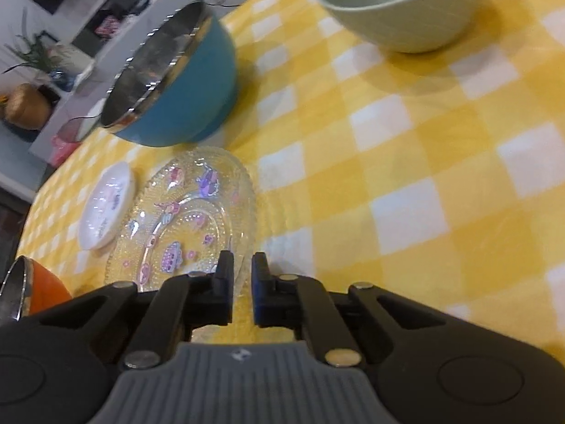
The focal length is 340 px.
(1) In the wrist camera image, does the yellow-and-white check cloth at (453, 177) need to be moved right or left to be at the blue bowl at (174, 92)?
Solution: left
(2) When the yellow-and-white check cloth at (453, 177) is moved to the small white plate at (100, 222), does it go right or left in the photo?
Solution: left
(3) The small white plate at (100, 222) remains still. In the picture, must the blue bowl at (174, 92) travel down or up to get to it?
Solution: down
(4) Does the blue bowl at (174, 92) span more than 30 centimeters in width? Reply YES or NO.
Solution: NO
